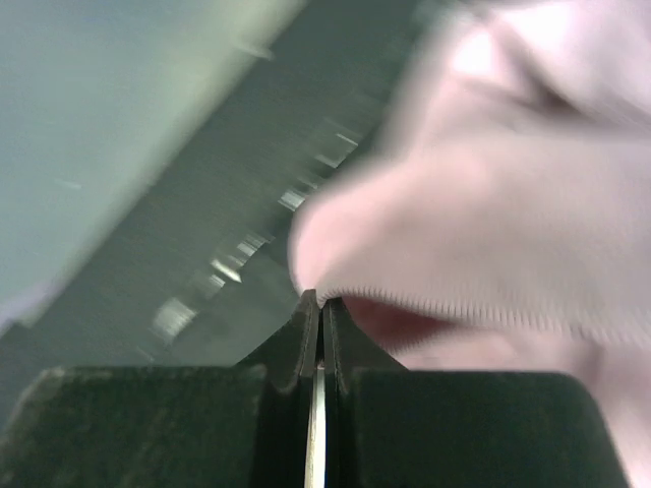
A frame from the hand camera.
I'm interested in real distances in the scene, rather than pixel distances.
Please give distance of pixel (186, 221) from pixel (92, 466).
about 176 millimeters

how far is pixel (202, 164) from pixel (180, 201) in real life
about 21 millimeters

Is pixel (180, 201) or pixel (92, 466) the nearer one?
pixel (92, 466)

What's the distance from my viewpoint to pixel (65, 278)?
about 203 millimeters

